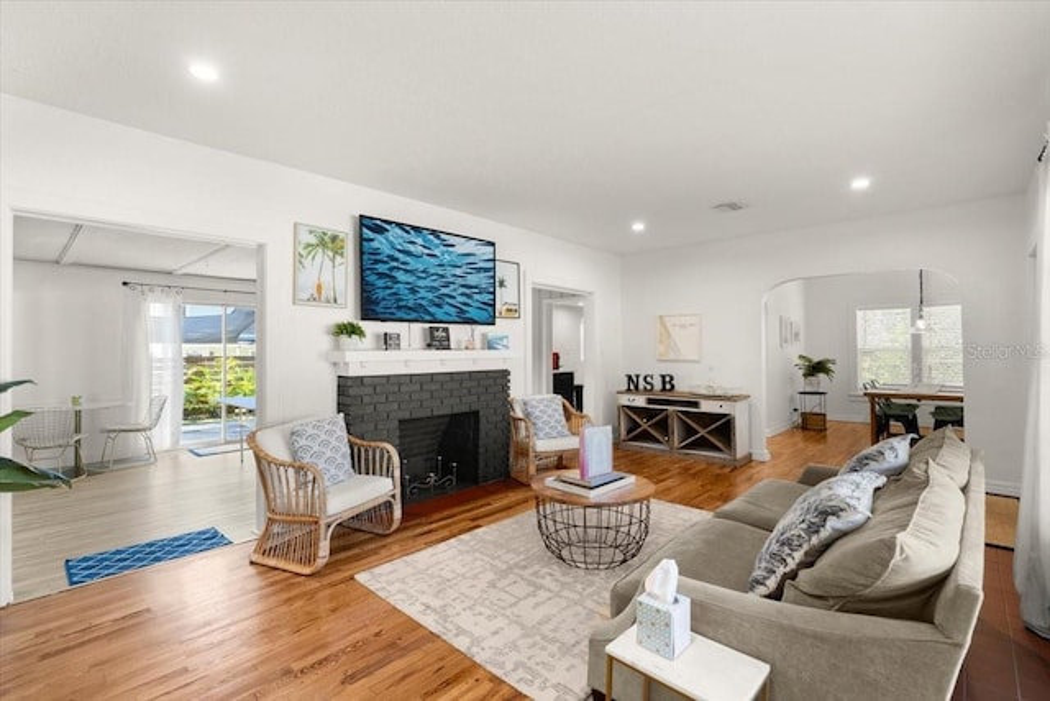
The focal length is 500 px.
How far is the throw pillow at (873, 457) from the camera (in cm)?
241.9
